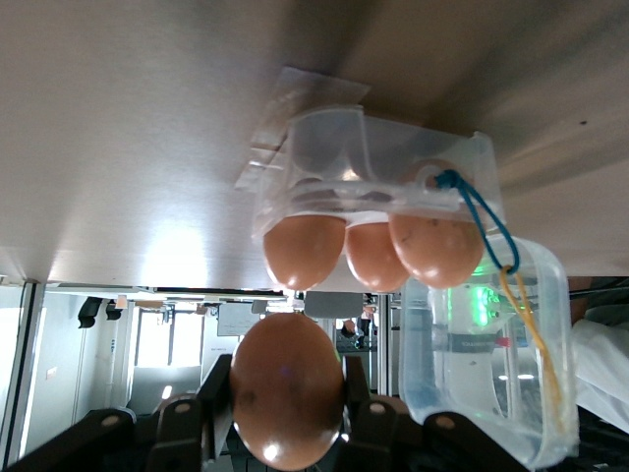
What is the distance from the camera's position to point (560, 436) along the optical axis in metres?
0.148

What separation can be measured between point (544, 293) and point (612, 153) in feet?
0.244

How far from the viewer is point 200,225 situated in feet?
1.111

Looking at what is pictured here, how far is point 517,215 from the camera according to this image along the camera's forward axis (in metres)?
0.282

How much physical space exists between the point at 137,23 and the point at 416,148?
0.100 meters

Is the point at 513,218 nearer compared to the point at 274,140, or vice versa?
the point at 274,140

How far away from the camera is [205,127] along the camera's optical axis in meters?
0.157

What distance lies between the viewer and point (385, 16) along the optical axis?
9.6 centimetres

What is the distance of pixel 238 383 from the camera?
5.25 inches

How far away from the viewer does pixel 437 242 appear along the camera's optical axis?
0.497ft

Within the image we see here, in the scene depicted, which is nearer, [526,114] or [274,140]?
[526,114]

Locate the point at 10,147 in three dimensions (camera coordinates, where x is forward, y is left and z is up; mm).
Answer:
(179, 146, 43)

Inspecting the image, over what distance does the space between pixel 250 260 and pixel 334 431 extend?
16.90 inches

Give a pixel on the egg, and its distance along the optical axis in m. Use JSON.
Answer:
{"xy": [286, 386], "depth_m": 0.127}

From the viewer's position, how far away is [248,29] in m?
0.101

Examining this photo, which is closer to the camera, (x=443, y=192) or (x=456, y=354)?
(x=443, y=192)

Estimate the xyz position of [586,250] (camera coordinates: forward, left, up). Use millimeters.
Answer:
(425, -304, -14)

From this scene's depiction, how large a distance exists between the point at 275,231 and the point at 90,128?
0.089 meters
